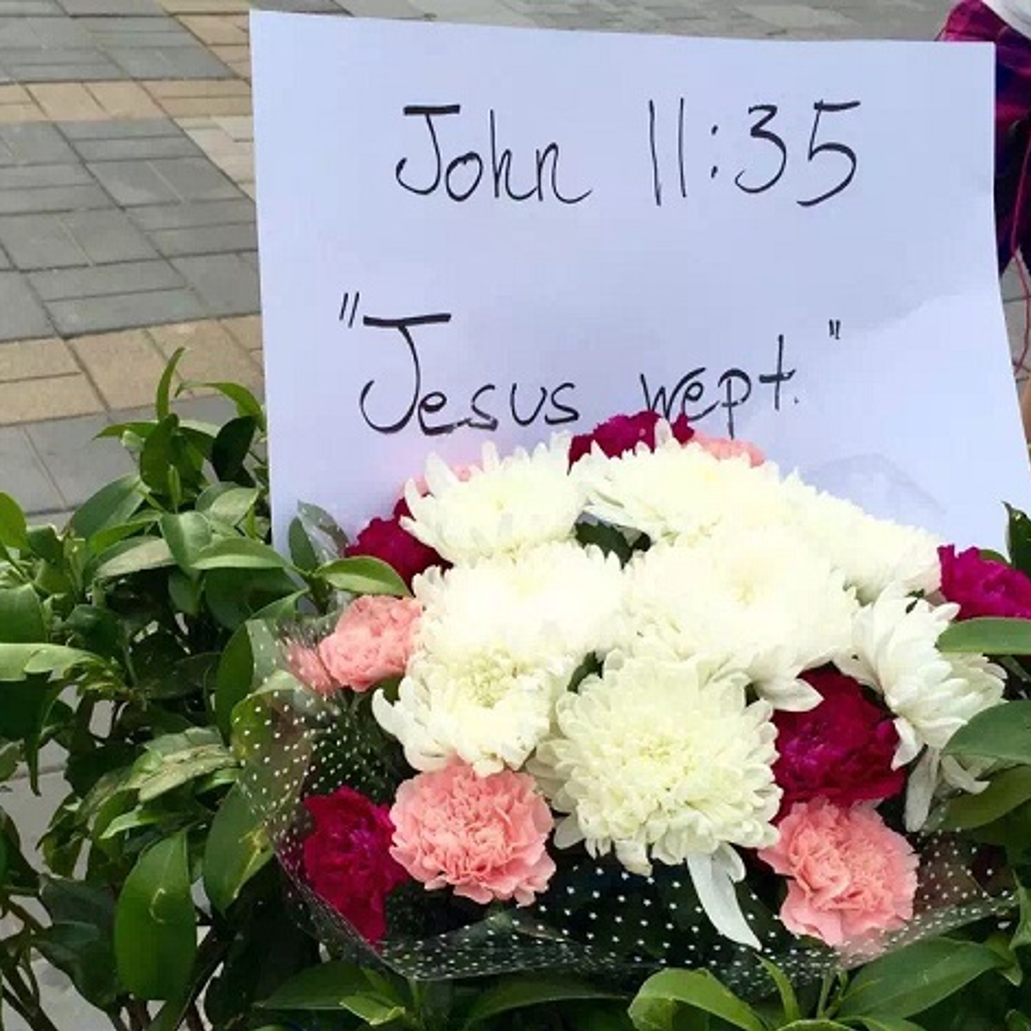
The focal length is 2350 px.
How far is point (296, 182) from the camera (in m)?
1.038
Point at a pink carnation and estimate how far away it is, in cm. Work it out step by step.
Position in the image: (473, 835)
Endpoints: (392, 804), (552, 861)
Size in the image = √((552 - 392)² + (861 - 804)²) = 170 px
Physical size ≈ 6.5 cm
Distance = focal length × physical size / size in the image = 2350 × 6.5 / 170 = 89.9 cm
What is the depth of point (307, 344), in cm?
105.6
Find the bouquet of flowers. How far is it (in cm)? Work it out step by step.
Position in the image: (633, 719)
Endpoints: (252, 758), (1008, 679)
Size in the image = √((1008 - 252)² + (758 - 679)²) = 760 px
Physical size ≈ 30.1 cm
Distance = focal length × physical size / size in the image = 2350 × 30.1 / 760 = 93.1 cm
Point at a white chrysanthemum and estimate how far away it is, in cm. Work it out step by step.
Position in the image: (662, 765)
Endpoints: (537, 754), (771, 775)
Size in the image = √((771 - 537)² + (775 - 754)²) = 235 px
Physical size ≈ 9.0 cm
Distance = focal length × physical size / size in the image = 2350 × 9.0 / 235 = 90.0 cm
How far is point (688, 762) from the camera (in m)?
0.896
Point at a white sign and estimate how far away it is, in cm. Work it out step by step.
Position in the image: (633, 255)
Endpoints: (259, 215), (994, 294)
Size in the image = √((994 - 259)² + (294 - 215)²) = 739 px
Physical size ≈ 34.9 cm
Distance = focal length × physical size / size in the image = 2350 × 34.9 / 739 = 111.0 cm
